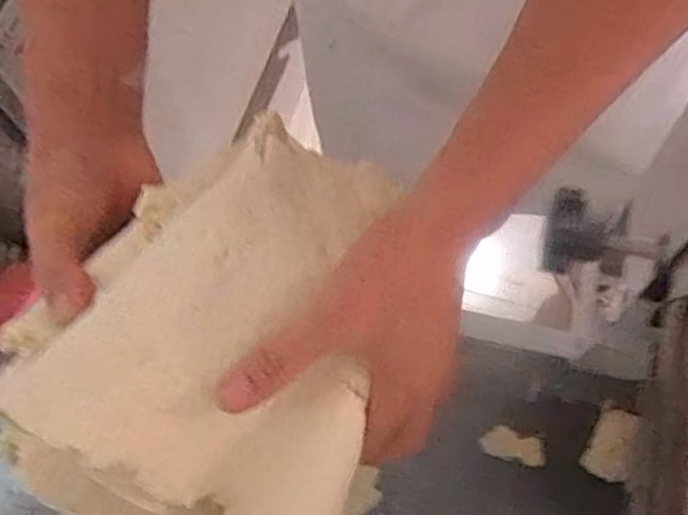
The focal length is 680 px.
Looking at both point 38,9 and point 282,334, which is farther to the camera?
point 38,9

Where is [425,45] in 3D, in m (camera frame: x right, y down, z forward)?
(0.076, -0.192, 0.646)

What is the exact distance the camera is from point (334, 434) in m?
0.348

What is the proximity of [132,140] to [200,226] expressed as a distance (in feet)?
0.440

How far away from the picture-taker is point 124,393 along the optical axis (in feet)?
1.101

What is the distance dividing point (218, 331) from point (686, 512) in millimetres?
296

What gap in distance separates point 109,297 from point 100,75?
0.513ft

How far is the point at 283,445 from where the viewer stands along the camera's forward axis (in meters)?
0.350

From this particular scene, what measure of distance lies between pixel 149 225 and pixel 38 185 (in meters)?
0.083

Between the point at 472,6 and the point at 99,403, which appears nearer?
the point at 99,403

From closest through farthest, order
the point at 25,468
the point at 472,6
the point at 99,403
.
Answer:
1. the point at 99,403
2. the point at 25,468
3. the point at 472,6

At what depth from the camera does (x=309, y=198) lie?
1.257 feet

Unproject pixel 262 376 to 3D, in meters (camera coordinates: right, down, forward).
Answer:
(-0.039, 0.059, 0.338)

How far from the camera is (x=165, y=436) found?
34.1 cm

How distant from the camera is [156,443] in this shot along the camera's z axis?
0.340 meters

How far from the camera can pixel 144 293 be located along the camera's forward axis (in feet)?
1.157

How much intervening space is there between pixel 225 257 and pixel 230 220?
20mm

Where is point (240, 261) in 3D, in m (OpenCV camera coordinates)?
(-0.051, 0.003, 0.356)

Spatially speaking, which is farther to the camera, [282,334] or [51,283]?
[51,283]

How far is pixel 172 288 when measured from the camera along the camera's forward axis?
0.351 metres

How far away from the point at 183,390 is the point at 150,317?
0.039 m

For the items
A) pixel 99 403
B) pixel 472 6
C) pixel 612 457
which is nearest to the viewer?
pixel 99 403

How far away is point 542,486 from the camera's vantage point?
0.693 m
